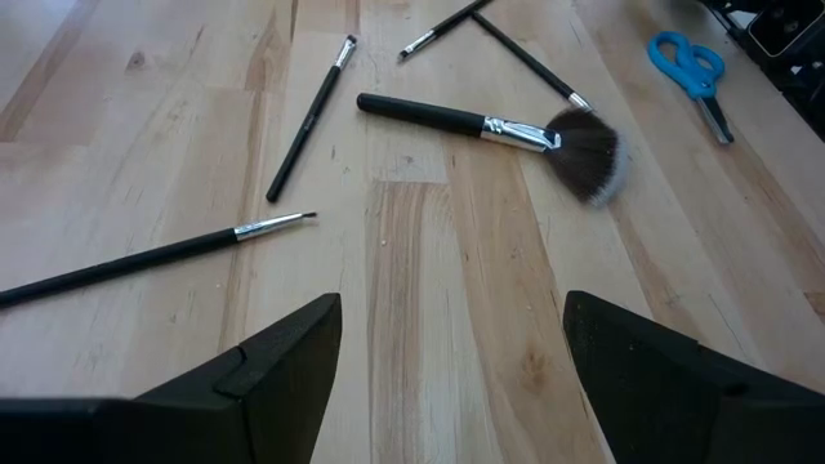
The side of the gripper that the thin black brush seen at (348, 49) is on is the left.
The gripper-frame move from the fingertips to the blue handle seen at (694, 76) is 18.6 cm to the right, 6.2 cm up and 21.8 cm forward.
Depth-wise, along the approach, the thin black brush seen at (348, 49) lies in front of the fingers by 18.5 cm.
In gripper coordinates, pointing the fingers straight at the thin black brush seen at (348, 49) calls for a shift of 5.3 cm to the left and 7.6 cm up.
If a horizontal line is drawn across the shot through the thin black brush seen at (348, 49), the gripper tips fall below it.
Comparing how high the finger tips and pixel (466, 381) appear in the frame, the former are higher.
